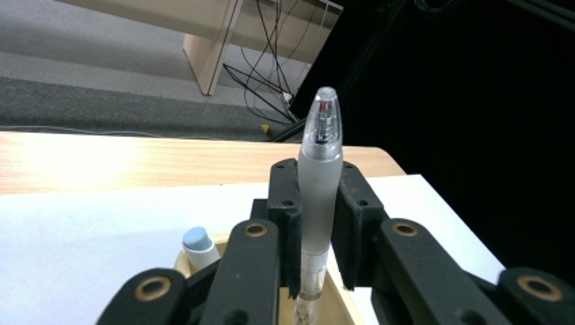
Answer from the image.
> If the cup stays put and the pale blue cap at (198, 245) is nudged sideways toward it, is the pale blue cap at (198, 245) nudged right or left?
(A) left (B) right
B
> Which direction, right or left in the image, do you nudge the cup to move it farther from the pale blue cap at (198, 245)?
(A) right (B) left
A
> In a NumPy image array indexed as img[row, col] with row 0 at the top, is the row index of the pale blue cap at (198, 245) smaller than that of the cup?
(A) no (B) yes
B
